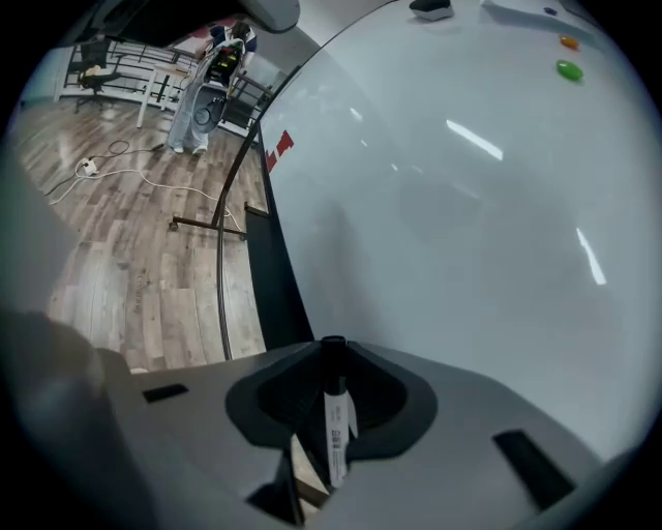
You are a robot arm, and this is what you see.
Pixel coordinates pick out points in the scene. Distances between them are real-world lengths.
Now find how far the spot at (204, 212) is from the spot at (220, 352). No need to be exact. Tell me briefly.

About 112 cm apart.

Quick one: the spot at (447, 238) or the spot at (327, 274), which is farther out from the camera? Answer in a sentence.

The spot at (327, 274) is deeper.

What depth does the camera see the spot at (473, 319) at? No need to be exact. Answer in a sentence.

The spot at (473, 319) sits about 7 cm away.

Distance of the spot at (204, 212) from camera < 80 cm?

no

